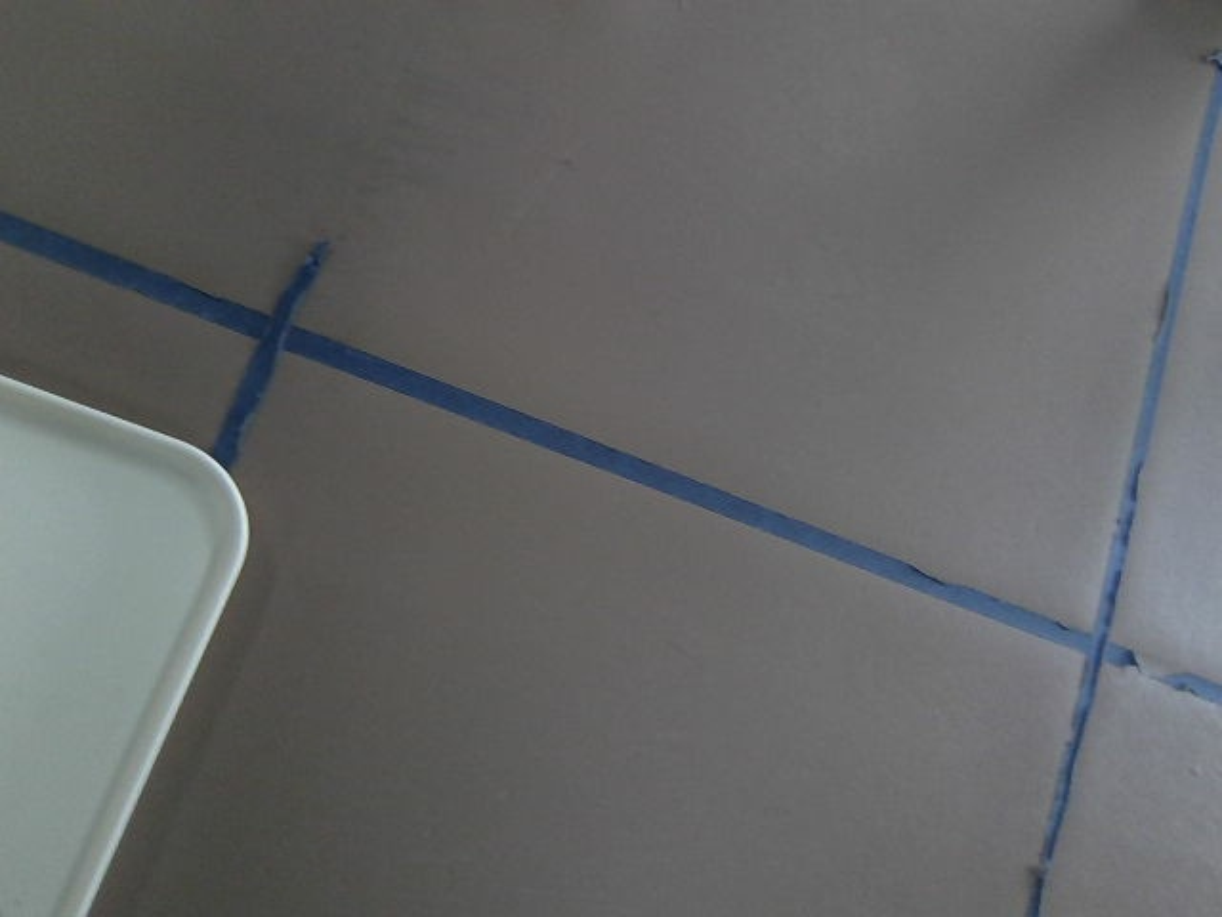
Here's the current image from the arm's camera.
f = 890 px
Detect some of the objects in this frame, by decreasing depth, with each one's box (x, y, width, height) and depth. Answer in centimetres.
- blue tape strip: [1157, 672, 65, 33]; 45.3 cm
- blue tape strip: [286, 327, 802, 324]; 33.5 cm
- blue tape strip: [212, 243, 116, 225]; 32.4 cm
- blue tape strip: [0, 212, 269, 126]; 31.1 cm
- white plastic tray: [0, 376, 246, 541]; 30.3 cm

